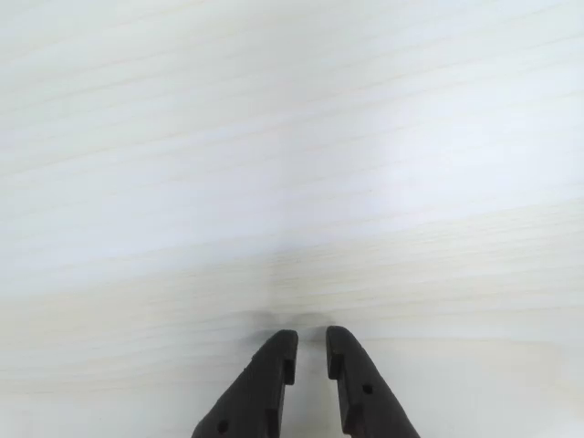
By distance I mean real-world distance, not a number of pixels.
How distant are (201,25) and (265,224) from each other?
8.5cm

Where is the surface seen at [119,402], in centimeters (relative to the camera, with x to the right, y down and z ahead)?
(-6.5, 7.2, 14.0)

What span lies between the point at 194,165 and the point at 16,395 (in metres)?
0.137

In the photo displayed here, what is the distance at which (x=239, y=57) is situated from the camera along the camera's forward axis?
127 mm

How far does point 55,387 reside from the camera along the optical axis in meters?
0.145

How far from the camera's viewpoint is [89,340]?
13.9 cm

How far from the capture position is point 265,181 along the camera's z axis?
4.99 inches

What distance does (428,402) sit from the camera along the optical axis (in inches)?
4.92

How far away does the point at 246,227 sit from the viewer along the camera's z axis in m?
0.128

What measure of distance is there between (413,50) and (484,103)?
3.3 cm

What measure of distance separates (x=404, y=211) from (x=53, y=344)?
0.527ft

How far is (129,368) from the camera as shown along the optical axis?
137mm

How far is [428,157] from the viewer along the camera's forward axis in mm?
120

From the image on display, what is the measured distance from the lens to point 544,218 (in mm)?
115

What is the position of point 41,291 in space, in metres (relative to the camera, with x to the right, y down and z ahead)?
(-0.100, 0.023, 0.142)

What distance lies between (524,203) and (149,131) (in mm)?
148

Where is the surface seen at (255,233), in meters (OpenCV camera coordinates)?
(-0.005, -0.003, 0.128)

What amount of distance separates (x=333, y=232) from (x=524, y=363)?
3.39 inches
